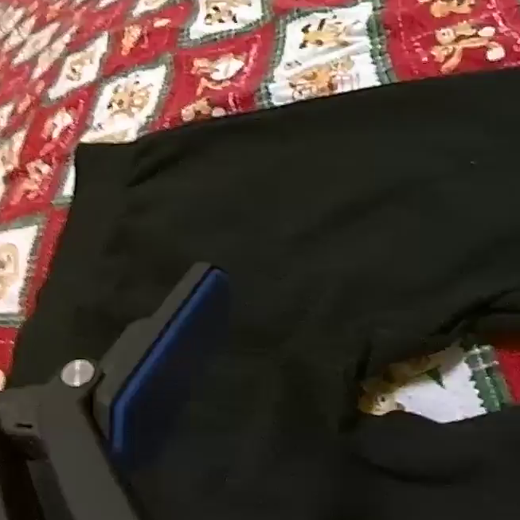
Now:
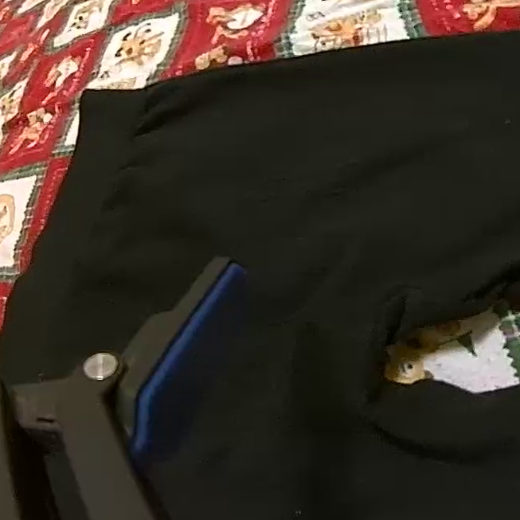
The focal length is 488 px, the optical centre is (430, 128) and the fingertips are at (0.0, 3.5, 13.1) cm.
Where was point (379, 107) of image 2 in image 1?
[354, 153]
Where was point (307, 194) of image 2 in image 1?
[289, 238]
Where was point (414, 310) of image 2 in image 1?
[383, 347]
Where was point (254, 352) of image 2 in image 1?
[243, 385]
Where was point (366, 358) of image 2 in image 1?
[344, 390]
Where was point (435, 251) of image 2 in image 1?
[405, 290]
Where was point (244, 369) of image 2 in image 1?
[235, 400]
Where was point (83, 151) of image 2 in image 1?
[80, 203]
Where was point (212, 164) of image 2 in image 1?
[201, 212]
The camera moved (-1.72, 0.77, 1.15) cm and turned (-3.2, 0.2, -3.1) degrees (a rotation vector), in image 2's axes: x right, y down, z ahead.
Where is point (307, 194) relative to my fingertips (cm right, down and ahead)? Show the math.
Same point in image 1: (289, 238)
Lens distortion: too large to triangulate
Depth ~ 22.1 cm
Right of the camera ~ -5.7 cm
Down from the camera ~ 3.1 cm
Offset = (right, down, depth) - fingertips = (-5.7, 3.1, 22.1) - (0.0, 3.5, 13.1) = (-5.7, -0.4, 9.0) cm
Is that point where the fingertips would close? no
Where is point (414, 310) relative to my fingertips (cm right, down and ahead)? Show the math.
Same point in image 1: (383, 347)
Lens distortion: too large to triangulate
Depth ~ 16.7 cm
Right of the camera ~ -0.6 cm
Down from the camera ~ 6.6 cm
Offset = (right, down, depth) - fingertips = (-0.6, 6.6, 16.7) - (0.0, 3.5, 13.1) = (-0.6, 3.1, 3.6) cm
Is that point where the fingertips would close? no
